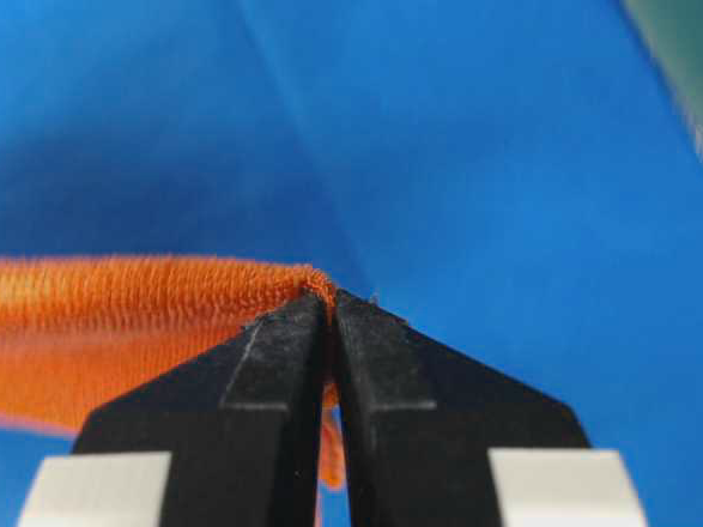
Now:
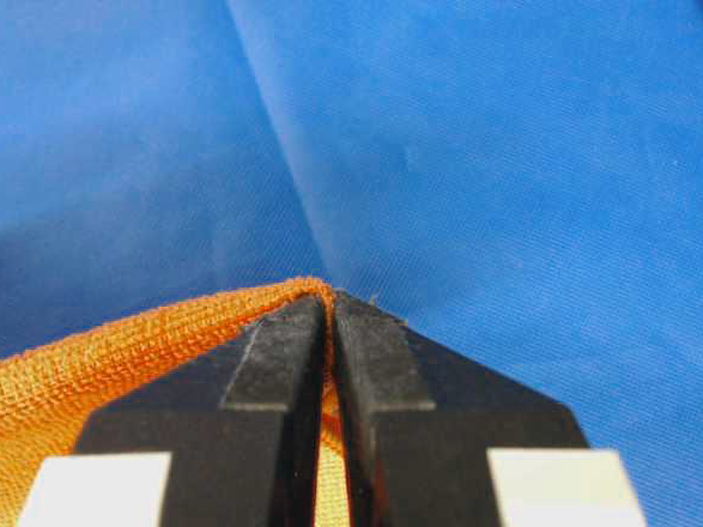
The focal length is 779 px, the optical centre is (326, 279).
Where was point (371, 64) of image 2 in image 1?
[349, 46]
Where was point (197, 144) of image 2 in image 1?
[223, 114]
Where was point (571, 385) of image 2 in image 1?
[518, 265]
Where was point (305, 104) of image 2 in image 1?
[302, 79]
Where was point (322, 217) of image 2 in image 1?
[320, 158]
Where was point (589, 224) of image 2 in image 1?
[524, 148]
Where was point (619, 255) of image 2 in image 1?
[549, 169]
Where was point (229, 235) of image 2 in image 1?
[252, 176]
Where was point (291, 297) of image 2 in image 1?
moved
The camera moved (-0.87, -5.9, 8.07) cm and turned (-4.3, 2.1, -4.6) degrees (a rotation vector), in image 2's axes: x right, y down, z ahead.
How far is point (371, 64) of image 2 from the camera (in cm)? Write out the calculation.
Same point in image 1: (349, 46)
Lens distortion: small
Corrected for the turn = (349, 46) rotated by (4.3, -2.1, 4.6) degrees = (342, -17)
Parallax in y = -17 − 64 = -81 px
Pixels from centre = -17 − 279 = -296 px
Depth = (focal length × move down − pixels from centre × move ahead) / parallax = (779 × (-5.9) − (-296) × 8.07) / (-81) = (-4596.1 − (-2388.72)) / (-81) = -2207.38 / (-81) = 27.3 cm
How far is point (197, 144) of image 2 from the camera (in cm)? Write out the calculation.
Same point in image 1: (223, 114)
Lens distortion: small
Corrected for the turn = (223, 114) rotated by (4.3, -2.1, 4.6) degrees = (208, 42)
Parallax in y = 42 − 144 = -102 px
Pixels from centre = 42 − 279 = -237 px
Depth = (focal length × move down − pixels from centre × move ahead) / parallax = (779 × (-5.9) − (-237) × 8.07) / (-102) = (-4596.1 − (-1912.59)) / (-102) = -2683.51 / (-102) = 26.3 cm
